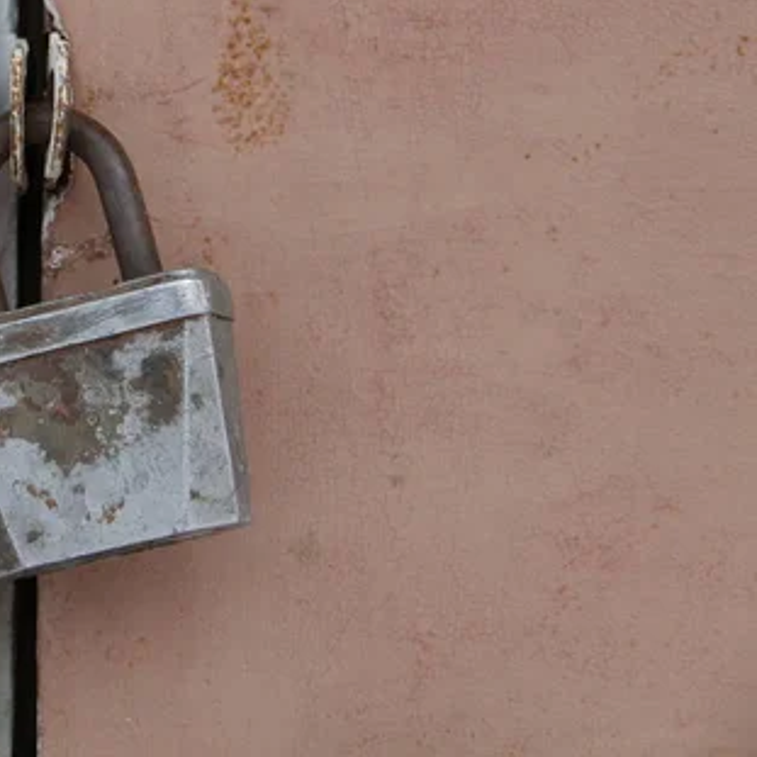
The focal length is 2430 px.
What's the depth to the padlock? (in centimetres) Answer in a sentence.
It's 59.9 cm away.
